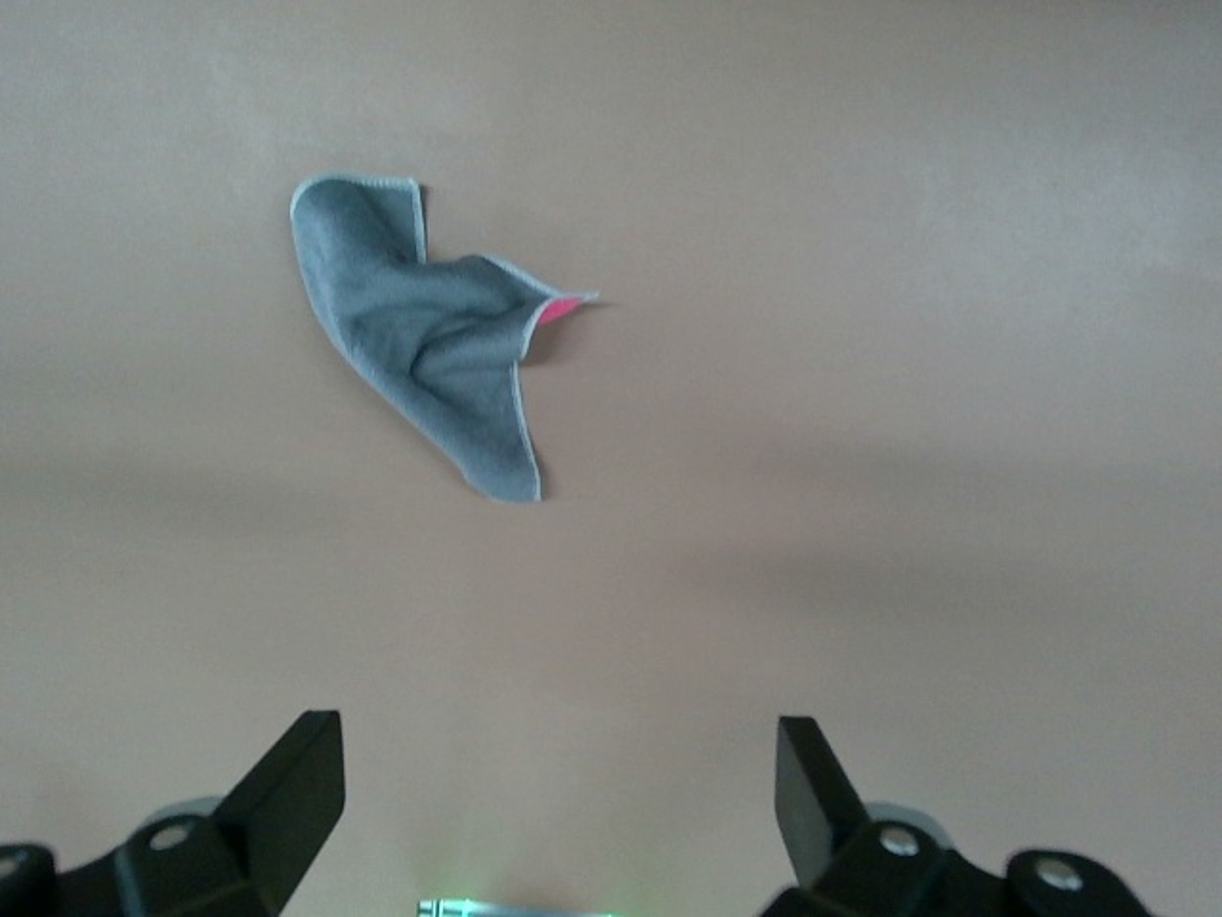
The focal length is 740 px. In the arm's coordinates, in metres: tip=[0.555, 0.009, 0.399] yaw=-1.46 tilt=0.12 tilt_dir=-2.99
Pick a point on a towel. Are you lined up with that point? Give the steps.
Towel: at (434, 333)
Spot straight below the gripper: (592, 413)
Offset right in the picture ≈ -0.110 m
Offset up in the picture ≈ 0.063 m
Picture right, in the arm's axes = (cos(yaw), sin(yaw)) = (cos(-1.46), sin(-1.46)) = (0.111, -0.994)
Picture up, in the arm's axes = (-sin(yaw), cos(yaw)) = (0.994, 0.111)
Move = offset right × picture right + offset up × picture up = -0.110 × (0.111, -0.994) + 0.063 × (0.994, 0.111) = (0.050, 0.116) m
New position = tip + move = (0.555, 0.009) + (0.050, 0.116) = (0.605, 0.125) m
Distance to move = √(0.050² + 0.116²) = 0.126 m
Lined up (within 0.02 m)? 0.126 ≥ 0.02, so no
